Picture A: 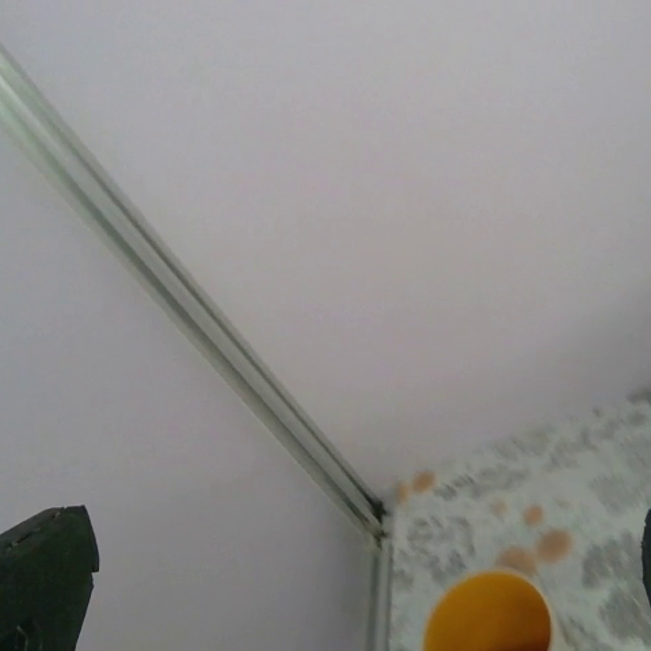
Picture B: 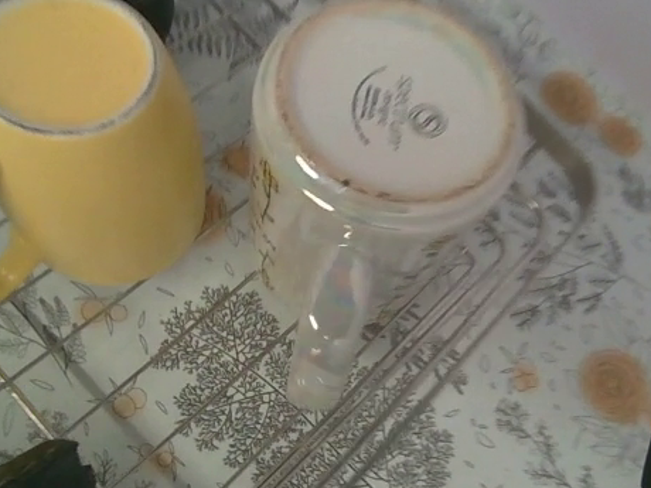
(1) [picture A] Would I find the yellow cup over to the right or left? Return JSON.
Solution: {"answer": "right"}
